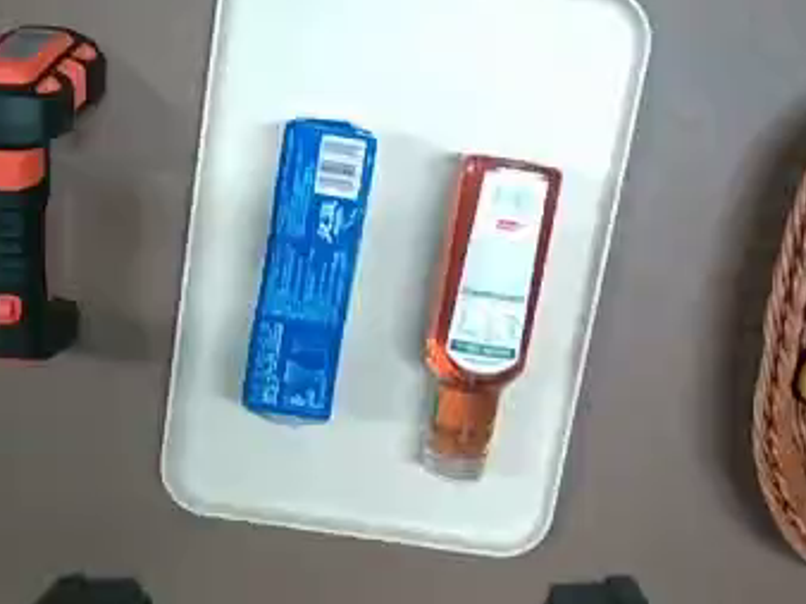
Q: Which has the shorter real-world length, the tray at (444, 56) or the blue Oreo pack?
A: The blue Oreo pack
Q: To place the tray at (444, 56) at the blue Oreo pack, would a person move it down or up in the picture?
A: Down
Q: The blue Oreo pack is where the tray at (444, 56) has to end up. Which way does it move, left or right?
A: Left
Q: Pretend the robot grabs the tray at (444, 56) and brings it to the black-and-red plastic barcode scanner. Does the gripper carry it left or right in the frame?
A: Left
